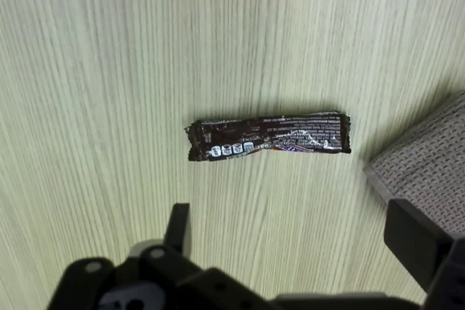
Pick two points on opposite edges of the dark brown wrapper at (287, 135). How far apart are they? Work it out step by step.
Actual size ~ 12.3 cm
Opposite edges: (189, 141), (348, 132)
Size in pixels = sqrt((348 - 189)**2 + (141 - 132)**2) = 159 px
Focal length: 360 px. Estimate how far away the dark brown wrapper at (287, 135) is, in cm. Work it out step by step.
Distance from the camera = focal length * actual size / size in pixels = 360 * 12.3 / 159 = 27.8 cm
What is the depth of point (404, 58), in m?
0.267
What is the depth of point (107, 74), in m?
0.285
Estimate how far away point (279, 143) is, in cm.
27.6
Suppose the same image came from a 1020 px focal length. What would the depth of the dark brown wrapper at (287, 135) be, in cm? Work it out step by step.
Distance from the camera = focal length * actual size / size in pixels = 1020 * 12.3 / 159 = 78.9 cm
